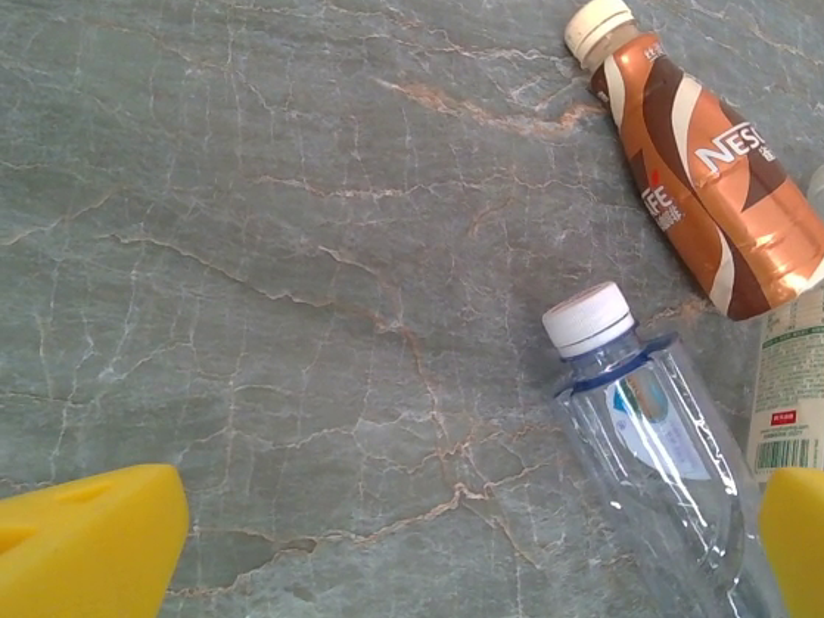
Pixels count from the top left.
With x increasing to the right across the image, is the x-coordinate of the white cap at (x=581, y=323) less than that of the brown-labelled bottle at (x=718, y=193)? -> yes
If someone assumed the white cap at (x=581, y=323) was exactly as large as the brown-labelled bottle at (x=718, y=193), would they underestimate or overestimate the size of the white cap at (x=581, y=323)? -> overestimate
The brown-labelled bottle at (x=718, y=193) would vanish from the frame earliest under a pan in which direction, right or left? -> left
A caption banner slides in from one edge of the photo. From which edge, bottom or top, must it come to cover the white cap at (x=581, y=323) before the brown-labelled bottle at (x=718, y=193)? -> bottom
If the robot grabbed at the view's centre and missed the white cap at (x=581, y=323), on which side of the white cap at (x=581, y=323) did that attempt land, right or left? -> left
